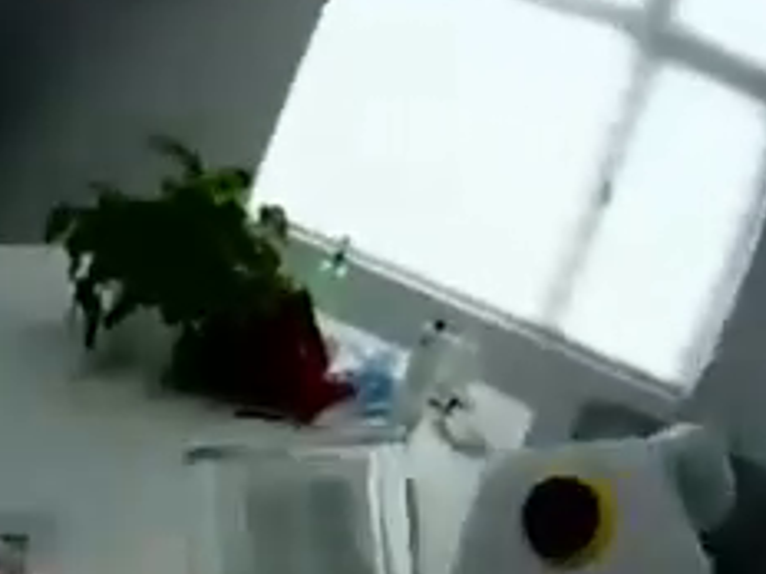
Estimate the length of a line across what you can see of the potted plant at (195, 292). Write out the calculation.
Physical span ≈ 33.4 cm
Opposite edges: (84, 332), (286, 261)
Apparent span = √((286 - 84)² + (332 - 261)²) = 214 px
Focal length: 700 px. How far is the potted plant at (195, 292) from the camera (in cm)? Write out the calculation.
Depth = focal length · physical span / apparent span = 700 · 33.4 / 214 = 109.3 cm
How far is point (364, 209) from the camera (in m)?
2.556
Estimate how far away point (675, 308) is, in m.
2.210
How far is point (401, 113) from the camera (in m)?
2.480
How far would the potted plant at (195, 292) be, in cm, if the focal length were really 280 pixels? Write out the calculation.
Depth = focal length · physical span / apparent span = 280 · 33.4 / 214 = 43.7 cm
